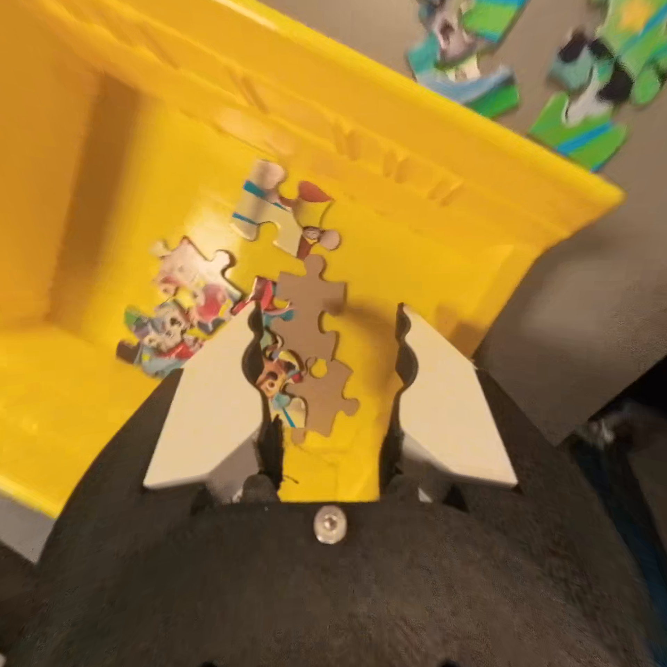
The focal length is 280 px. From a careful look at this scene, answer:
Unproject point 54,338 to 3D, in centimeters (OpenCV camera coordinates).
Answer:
(-21.0, 0.4, 21.1)

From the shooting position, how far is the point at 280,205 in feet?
0.602

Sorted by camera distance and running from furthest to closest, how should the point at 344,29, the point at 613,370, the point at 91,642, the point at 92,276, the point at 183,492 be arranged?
the point at 92,276 > the point at 613,370 > the point at 344,29 > the point at 183,492 > the point at 91,642

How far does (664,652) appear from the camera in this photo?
1.033 meters

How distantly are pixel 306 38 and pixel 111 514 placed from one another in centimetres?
12.6

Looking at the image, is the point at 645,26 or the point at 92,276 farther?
the point at 92,276

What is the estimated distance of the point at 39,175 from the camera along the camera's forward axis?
0.177 m

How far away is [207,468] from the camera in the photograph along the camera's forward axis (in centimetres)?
6.2

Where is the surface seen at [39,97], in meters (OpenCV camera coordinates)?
(-0.168, -0.135, 0.159)

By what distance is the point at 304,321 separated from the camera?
0.646 feet

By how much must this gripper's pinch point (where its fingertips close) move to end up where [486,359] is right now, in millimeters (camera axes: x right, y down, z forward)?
(106, 33, 42)

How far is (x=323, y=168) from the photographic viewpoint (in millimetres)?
155

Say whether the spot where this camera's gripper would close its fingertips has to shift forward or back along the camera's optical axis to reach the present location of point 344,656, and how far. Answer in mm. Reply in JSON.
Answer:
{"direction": "back", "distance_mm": 115}

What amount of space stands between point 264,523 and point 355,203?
0.176 meters

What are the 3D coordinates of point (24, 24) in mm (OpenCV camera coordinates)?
(-157, -157, 142)

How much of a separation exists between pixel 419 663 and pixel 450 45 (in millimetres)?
245

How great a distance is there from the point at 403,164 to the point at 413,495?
11.5 cm

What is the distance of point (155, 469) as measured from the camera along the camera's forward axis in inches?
2.46

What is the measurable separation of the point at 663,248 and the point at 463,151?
0.573 feet

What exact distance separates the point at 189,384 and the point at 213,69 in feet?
0.416

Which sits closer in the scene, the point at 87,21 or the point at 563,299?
the point at 87,21

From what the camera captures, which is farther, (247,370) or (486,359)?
(486,359)

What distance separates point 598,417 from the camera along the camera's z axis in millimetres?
808

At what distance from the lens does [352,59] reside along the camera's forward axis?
7.9 cm

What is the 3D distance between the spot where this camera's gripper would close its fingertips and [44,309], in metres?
0.233

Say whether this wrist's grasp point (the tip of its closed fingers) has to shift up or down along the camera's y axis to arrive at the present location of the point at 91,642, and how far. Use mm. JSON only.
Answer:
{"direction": "down", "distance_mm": 57}

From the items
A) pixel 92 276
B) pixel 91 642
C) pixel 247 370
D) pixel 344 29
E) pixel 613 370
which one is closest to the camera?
pixel 91 642
